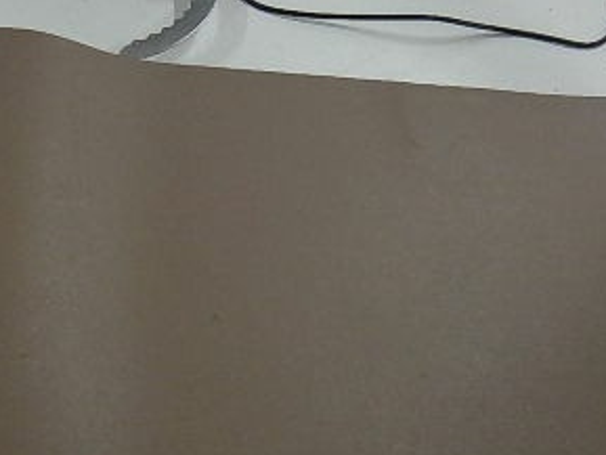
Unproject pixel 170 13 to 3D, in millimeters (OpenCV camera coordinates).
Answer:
(-76, -123, 553)

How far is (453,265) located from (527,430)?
0.064 m

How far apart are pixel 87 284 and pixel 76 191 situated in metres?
0.038

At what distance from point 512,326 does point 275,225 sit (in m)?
0.089

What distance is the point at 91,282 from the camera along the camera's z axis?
317 millimetres

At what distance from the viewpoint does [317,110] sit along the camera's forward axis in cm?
38.5

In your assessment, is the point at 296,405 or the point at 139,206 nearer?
the point at 296,405

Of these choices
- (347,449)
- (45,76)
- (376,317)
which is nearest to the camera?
(347,449)

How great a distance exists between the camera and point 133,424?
291mm

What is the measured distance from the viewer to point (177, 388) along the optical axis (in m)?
0.301

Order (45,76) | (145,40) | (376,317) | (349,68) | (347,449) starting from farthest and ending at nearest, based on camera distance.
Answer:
(349,68) → (145,40) → (45,76) → (376,317) → (347,449)

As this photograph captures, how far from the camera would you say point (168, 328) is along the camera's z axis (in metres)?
0.313

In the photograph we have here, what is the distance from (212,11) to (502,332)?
30.1cm

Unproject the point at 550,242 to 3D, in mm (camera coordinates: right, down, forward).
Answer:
(92, 5, 368)

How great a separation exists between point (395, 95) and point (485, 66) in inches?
8.06

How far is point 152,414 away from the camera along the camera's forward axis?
294 mm

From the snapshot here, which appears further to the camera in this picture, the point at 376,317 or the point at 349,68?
the point at 349,68

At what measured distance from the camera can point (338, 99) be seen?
391mm

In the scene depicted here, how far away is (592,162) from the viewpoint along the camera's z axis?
15.68 inches

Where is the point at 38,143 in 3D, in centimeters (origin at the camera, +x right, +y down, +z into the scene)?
(-9.5, -3.0, 34.5)

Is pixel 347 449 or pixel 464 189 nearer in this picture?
pixel 347 449

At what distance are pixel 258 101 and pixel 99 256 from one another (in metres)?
0.097

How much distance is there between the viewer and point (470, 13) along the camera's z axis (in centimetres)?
61.1
